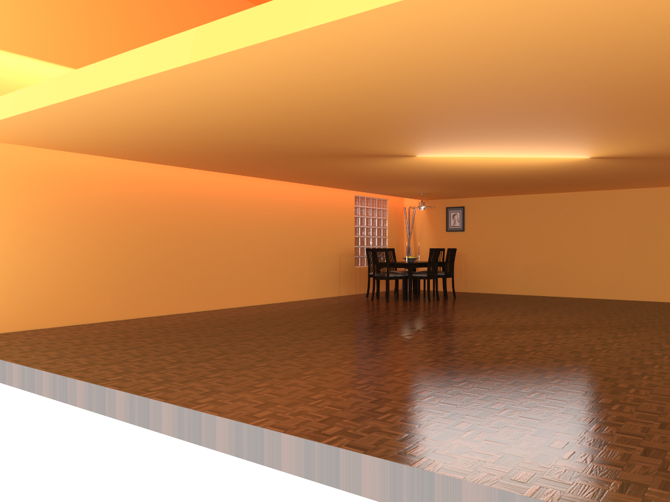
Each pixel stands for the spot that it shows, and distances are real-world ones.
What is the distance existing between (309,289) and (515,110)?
18.6ft

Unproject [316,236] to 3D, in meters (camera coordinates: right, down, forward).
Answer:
(-0.29, -0.23, 9.16)

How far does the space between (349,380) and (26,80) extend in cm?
445

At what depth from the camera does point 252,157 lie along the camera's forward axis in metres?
5.83

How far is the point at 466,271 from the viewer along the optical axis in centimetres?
1054

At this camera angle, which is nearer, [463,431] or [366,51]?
[463,431]

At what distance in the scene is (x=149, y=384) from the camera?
3.39m

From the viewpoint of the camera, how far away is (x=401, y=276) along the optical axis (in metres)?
8.83

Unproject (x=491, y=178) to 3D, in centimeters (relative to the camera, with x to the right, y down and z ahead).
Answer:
(204, -95, 755)

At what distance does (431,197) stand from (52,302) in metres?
6.59

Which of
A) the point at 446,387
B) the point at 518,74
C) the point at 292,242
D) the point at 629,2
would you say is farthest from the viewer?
the point at 292,242

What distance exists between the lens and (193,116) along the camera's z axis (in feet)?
13.2

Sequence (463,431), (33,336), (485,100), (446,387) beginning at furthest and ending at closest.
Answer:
(33,336)
(485,100)
(446,387)
(463,431)

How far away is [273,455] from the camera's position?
2537 millimetres

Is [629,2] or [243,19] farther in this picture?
[243,19]

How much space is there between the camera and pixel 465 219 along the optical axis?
10.6 m

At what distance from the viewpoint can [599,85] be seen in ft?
10.7

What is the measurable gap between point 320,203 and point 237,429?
6.77 metres

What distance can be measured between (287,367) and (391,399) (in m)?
1.03

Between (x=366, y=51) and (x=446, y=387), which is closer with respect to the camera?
(x=366, y=51)

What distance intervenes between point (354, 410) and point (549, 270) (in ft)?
25.1

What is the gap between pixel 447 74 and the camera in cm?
305

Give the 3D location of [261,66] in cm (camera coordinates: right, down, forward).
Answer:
(-37, -93, 292)
